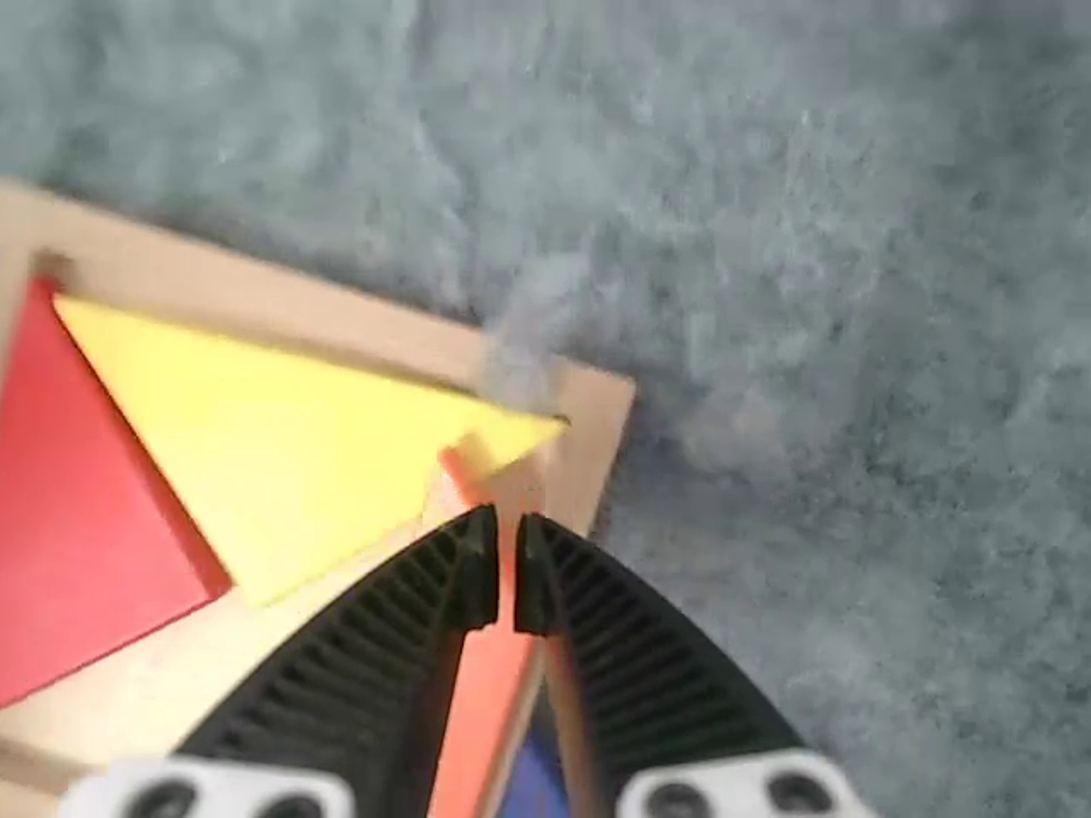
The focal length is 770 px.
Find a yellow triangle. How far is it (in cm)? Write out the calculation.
Location: (297, 455)
Endpoints: (251, 598), (311, 358)
Span in the image = sqrt((311 - 251)**2 + (598 - 358)**2) = 247 px
Actual span ~ 4.7 cm
Depth = focal length * actual span / span in the image = 770 * 4.7 / 247 = 14.7 cm
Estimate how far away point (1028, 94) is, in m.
0.144
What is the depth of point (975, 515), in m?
0.152
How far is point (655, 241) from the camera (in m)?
0.149
